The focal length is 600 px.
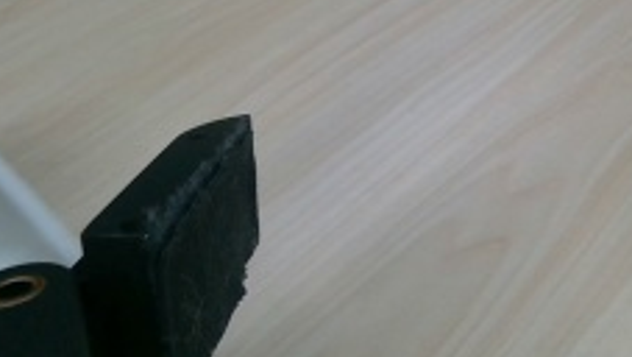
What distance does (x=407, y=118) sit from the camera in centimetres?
28.3

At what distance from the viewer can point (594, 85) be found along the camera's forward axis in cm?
28.7

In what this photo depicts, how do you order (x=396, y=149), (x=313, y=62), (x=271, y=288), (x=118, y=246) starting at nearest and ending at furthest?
(x=118, y=246), (x=271, y=288), (x=396, y=149), (x=313, y=62)

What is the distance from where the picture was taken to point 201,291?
0.081 metres

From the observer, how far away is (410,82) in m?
0.292

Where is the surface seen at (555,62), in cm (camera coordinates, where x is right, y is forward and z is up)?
(12.4, 29.4, 5.9)

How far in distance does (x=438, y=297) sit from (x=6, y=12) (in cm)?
25.5

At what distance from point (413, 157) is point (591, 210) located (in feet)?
0.274

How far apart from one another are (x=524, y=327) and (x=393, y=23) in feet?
0.539

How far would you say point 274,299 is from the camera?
249 millimetres

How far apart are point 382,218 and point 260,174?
58 millimetres

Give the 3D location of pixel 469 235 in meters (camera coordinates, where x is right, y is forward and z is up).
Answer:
(0.066, 0.255, -0.025)

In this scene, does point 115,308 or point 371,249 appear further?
point 371,249

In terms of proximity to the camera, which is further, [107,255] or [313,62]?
[313,62]

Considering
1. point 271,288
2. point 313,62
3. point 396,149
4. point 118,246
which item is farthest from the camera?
point 313,62

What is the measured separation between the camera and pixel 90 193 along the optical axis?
0.274 m

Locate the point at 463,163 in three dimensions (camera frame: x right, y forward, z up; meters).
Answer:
(0.068, 0.271, 0.007)

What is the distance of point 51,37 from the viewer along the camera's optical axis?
31.5 centimetres

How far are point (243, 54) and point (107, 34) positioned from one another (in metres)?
0.069

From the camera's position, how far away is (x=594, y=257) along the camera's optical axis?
0.248m

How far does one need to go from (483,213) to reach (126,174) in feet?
0.512

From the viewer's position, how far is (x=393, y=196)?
0.266 metres

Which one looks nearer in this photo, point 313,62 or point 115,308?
point 115,308
